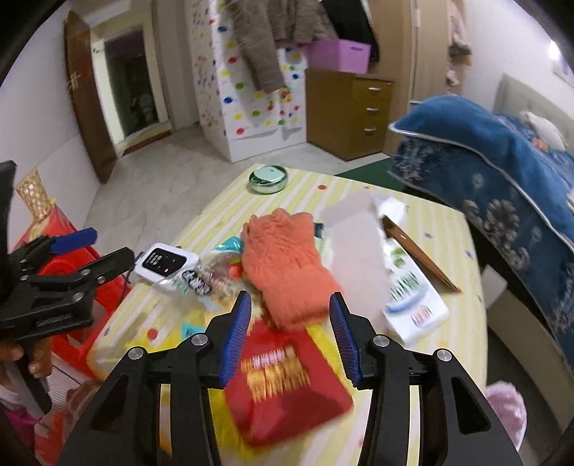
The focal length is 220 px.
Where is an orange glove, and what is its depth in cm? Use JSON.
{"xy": [287, 265], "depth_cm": 21.0}
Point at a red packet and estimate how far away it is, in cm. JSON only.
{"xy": [283, 380], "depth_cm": 13.4}
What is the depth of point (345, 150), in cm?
131.4
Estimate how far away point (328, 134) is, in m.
1.365
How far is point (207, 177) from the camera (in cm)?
131.5
